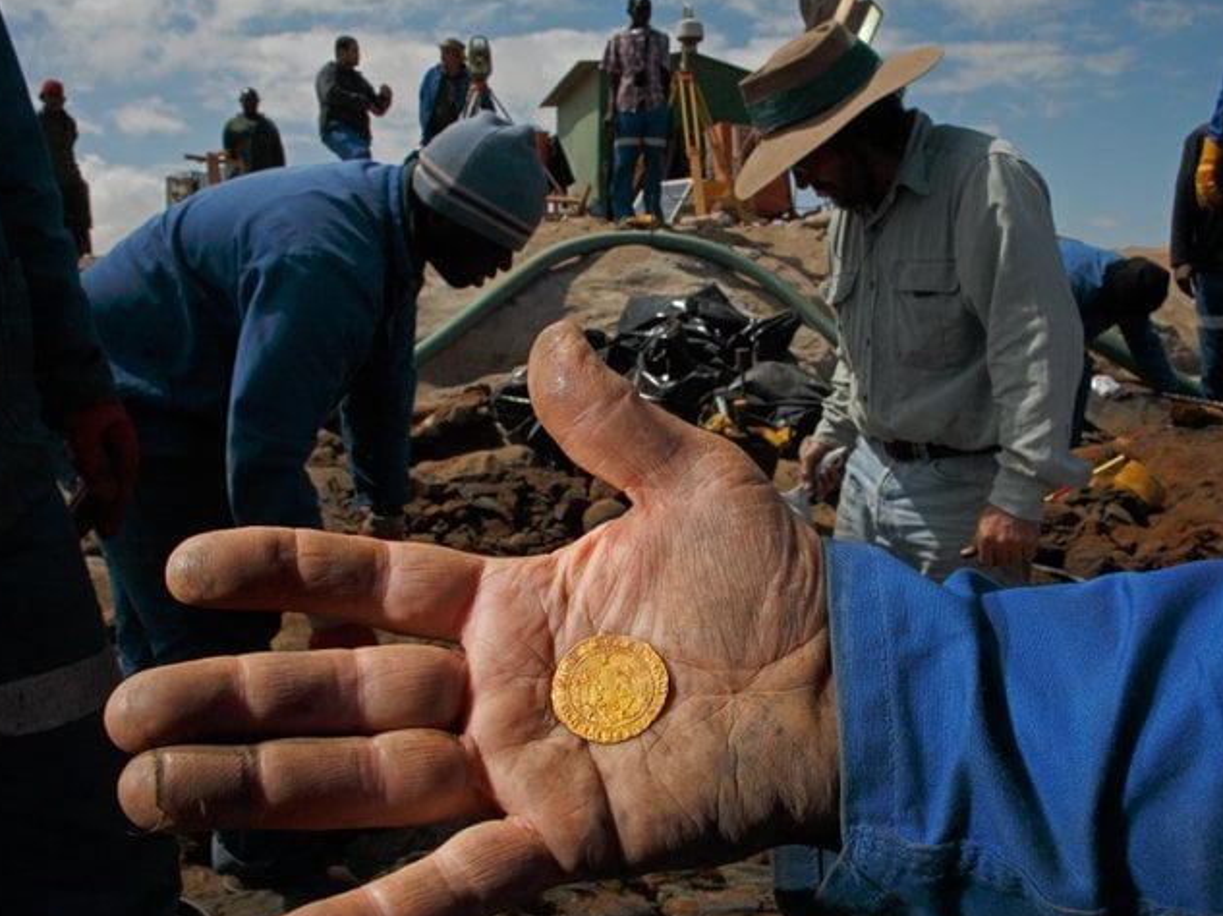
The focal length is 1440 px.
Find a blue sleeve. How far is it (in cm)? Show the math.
Position in the image: (290, 377)
Opposite edges: (257, 522), (319, 250)
Apparent span = sqrt((319 - 257)**2 + (522 - 250)**2) = 279 px
True span ~ 50.4 cm
Distance = focal length * true span / apparent span = 1440 * 50.4 / 279 = 260.1 cm
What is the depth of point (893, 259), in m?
2.844
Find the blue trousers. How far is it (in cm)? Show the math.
Position in the image: (184, 625)
Opposite edges: (145, 455), (265, 880)
Apparent span = sqrt((265 - 145)**2 + (880 - 455)**2) = 442 px
True span ~ 86.9 cm
Distance = focal length * true span / apparent span = 1440 * 86.9 / 442 = 283.1 cm
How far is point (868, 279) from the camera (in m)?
2.921
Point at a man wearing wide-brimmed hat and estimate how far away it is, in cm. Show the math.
Position in the image: (928, 308)
Opposite edges: (843, 26), (1005, 578)
Apparent span = sqrt((1005 - 843)**2 + (578 - 26)**2) = 575 px
True span ~ 112.8 cm
Distance = focal length * true span / apparent span = 1440 * 112.8 / 575 = 282.5 cm
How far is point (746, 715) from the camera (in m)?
1.453
